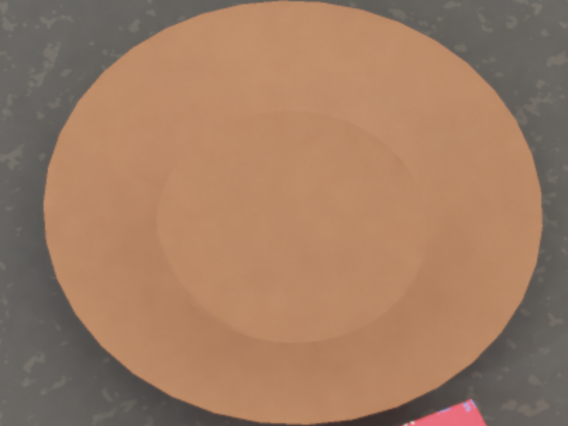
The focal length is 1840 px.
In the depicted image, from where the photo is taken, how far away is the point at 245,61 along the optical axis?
558 mm

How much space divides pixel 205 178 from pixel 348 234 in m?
0.046

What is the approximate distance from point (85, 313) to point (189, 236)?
0.045 meters

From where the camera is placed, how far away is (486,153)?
0.539 meters

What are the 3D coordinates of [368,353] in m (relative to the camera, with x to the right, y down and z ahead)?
(0.023, 0.039, 0.509)

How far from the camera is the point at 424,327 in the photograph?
0.512m

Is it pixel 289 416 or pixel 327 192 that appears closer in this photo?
pixel 289 416

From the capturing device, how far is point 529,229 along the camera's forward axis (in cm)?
52.2

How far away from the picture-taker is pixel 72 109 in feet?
1.843

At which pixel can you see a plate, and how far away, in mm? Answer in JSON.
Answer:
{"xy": [292, 212], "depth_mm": 539}

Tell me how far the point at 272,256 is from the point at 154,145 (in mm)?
50

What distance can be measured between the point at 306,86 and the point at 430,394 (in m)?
0.105

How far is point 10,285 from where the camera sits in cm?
52.9

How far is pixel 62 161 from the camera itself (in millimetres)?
531

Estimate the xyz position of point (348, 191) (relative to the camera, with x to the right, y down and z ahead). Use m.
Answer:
(0.019, -0.006, 0.543)

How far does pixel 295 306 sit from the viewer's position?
20.57 inches
